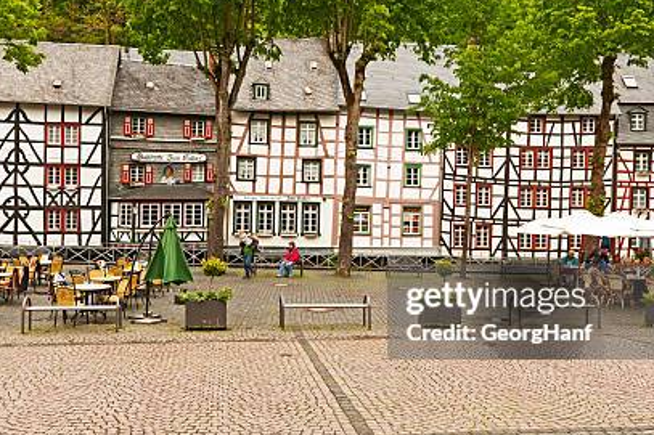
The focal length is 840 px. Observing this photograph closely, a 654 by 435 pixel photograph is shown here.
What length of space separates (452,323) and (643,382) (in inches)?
182

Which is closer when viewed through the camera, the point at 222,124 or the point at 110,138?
the point at 222,124

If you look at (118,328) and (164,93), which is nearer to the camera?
(118,328)

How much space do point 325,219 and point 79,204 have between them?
11618 millimetres

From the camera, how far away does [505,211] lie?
138 ft

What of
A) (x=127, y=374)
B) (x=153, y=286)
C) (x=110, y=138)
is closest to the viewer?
(x=127, y=374)

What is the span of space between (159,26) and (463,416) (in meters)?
20.6

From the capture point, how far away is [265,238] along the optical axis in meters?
40.0

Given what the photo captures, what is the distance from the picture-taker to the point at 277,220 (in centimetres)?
4020

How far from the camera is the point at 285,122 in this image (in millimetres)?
40129

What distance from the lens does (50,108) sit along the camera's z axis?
38.9m

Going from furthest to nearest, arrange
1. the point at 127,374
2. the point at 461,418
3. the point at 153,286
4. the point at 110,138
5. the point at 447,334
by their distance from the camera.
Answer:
the point at 110,138, the point at 153,286, the point at 447,334, the point at 127,374, the point at 461,418

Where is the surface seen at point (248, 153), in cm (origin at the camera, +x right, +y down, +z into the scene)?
(-376, -307, 4003)

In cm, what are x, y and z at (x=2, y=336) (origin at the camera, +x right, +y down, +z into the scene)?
(-585, 214, 1503)

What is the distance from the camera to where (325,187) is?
40.4 meters

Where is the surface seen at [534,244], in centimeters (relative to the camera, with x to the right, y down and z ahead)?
(1028, 135, 4218)

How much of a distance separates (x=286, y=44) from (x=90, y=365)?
33108 mm

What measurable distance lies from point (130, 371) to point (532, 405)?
5.51 metres

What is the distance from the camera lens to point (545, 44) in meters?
28.9

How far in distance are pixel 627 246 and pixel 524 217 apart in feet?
18.3

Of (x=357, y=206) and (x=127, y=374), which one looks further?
(x=357, y=206)

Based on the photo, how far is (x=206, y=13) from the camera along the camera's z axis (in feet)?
85.1

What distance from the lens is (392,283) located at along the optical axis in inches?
928
